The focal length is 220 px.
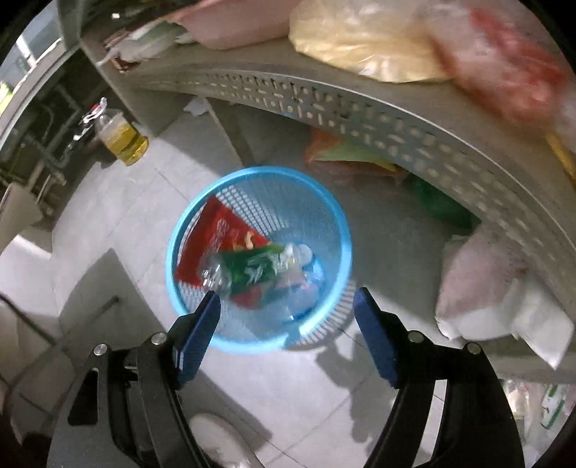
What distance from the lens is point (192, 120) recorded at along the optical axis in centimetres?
83.6

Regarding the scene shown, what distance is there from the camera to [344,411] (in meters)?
0.33

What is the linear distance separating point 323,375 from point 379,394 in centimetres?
12.6

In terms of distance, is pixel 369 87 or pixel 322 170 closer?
pixel 369 87

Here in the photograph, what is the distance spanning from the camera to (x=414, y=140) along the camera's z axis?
5.44 inches

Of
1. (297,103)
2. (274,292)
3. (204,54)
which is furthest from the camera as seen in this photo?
(274,292)

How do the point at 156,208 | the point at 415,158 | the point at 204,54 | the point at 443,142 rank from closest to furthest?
the point at 443,142, the point at 415,158, the point at 204,54, the point at 156,208

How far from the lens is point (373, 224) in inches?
18.75

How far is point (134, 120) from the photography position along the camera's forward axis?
74.5 centimetres

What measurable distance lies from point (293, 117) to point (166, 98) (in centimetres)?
91.7

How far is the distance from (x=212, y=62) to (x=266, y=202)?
0.25m

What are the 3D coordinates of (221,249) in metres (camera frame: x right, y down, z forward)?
(-0.107, 0.025, 0.348)

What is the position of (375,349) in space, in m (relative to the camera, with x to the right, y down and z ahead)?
(0.038, 0.049, 0.081)

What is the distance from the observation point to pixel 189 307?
274 mm

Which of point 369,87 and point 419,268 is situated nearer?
point 369,87

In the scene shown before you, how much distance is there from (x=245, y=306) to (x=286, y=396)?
0.22 meters

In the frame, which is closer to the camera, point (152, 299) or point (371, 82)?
point (371, 82)

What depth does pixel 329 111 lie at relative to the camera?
0.584ft

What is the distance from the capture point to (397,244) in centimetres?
44.6

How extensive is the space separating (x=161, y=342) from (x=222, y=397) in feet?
1.52

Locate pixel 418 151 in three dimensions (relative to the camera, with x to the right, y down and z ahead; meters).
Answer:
(0.101, -0.064, 0.143)

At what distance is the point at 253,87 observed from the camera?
0.21 meters

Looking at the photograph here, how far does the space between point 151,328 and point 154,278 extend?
0.14 m
